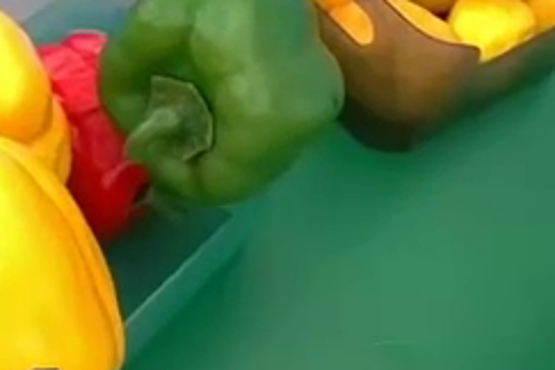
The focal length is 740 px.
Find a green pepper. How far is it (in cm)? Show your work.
Position in the image: (218, 78)
Opposite edges: (122, 131), (318, 32)
Size in the image = √((318 − 122)² + (131 − 32)²) = 220 px
Actual size ≈ 7.3 cm
Distance from the camera = focal length × actual size ÷ size in the image = 740 × 7.3 ÷ 220 = 24.6 cm
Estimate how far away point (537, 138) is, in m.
0.418
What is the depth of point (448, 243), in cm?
36.8
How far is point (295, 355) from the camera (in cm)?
32.2
